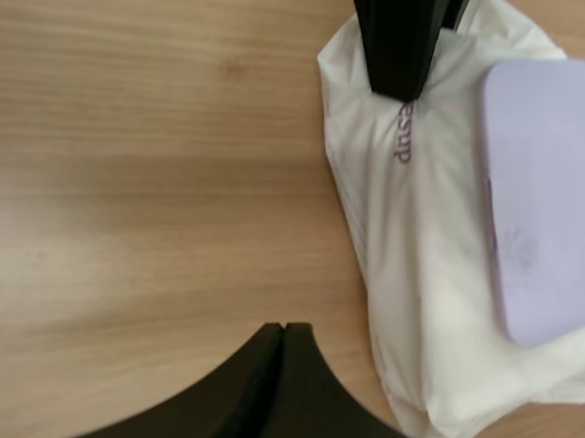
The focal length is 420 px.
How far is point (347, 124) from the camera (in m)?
0.195
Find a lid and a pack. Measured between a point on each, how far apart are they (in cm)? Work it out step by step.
Lid: pixel (548, 198), depth ~ 17.0 cm
Pack: pixel (440, 251), depth ~ 16.5 cm
Gap in the image plane ~ 5.1 cm
Depth gap = 17.0 - 16.5 = 0.5 cm
Total distance = sqrt(gap in the image plane**2 + depth gap**2) = sqrt(5.1**2 + 0.5**2) = 5.1 cm
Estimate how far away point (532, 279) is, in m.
0.168
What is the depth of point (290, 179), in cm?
21.1
